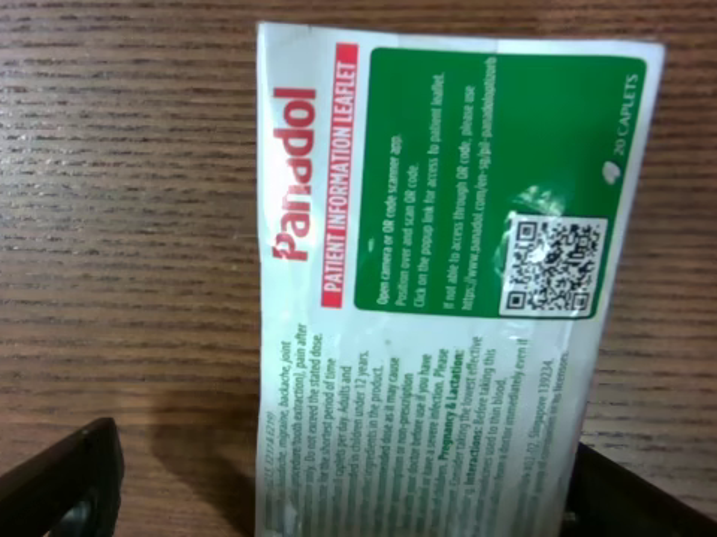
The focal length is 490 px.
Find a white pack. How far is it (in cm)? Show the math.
Position in the image: (453, 143)
Edge pixels: (261, 279), (610, 294)
Size in pixels = √((610 − 261)² + (294 − 279)²) = 349 px
Actual size ≈ 4.7 cm
Distance = focal length × actual size ÷ size in pixels = 490 × 4.7 ÷ 349 = 6.6 cm
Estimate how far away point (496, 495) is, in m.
0.07
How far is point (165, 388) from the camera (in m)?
0.10
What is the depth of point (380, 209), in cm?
6.3
